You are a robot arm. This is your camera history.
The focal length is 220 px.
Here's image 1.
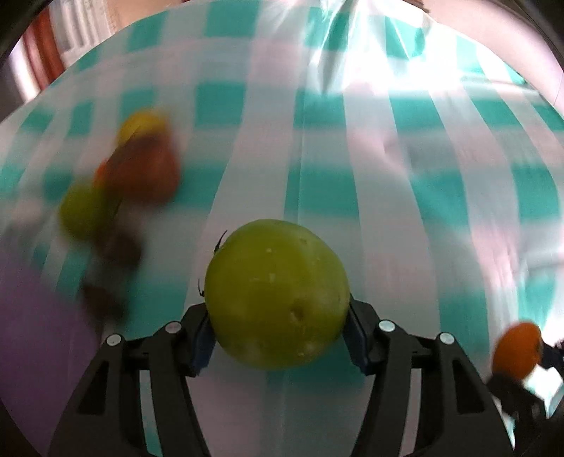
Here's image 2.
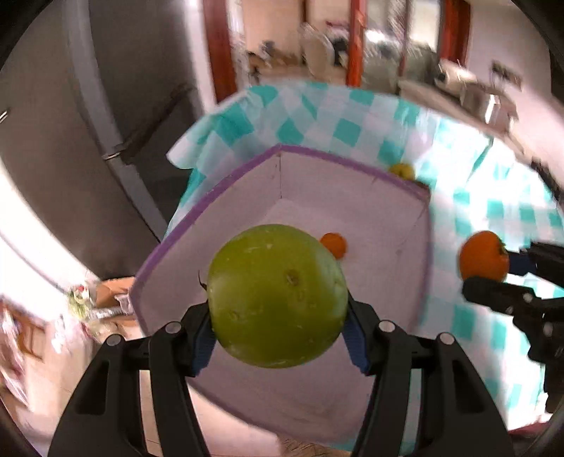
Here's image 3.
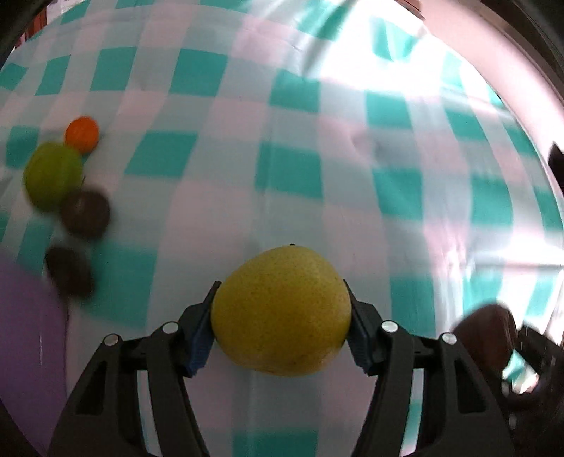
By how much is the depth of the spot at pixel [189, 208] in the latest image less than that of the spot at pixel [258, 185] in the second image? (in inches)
8.1
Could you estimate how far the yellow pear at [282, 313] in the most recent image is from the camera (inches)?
3.0
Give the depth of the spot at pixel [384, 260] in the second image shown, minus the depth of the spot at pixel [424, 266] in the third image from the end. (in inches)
7.3
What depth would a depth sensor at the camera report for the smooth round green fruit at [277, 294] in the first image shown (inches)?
3.0
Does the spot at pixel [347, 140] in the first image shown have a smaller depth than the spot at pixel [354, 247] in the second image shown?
Yes.
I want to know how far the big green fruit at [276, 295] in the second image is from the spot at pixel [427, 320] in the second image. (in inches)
12.4
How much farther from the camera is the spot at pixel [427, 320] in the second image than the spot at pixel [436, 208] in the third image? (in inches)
2.5
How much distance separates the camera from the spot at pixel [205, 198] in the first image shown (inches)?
7.4
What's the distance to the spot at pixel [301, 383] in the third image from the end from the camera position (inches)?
4.4
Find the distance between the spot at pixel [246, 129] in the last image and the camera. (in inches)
7.0
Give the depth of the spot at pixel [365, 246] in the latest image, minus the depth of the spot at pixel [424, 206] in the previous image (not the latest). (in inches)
-4.0
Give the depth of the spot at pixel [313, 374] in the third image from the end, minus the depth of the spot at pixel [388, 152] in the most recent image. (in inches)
-3.6
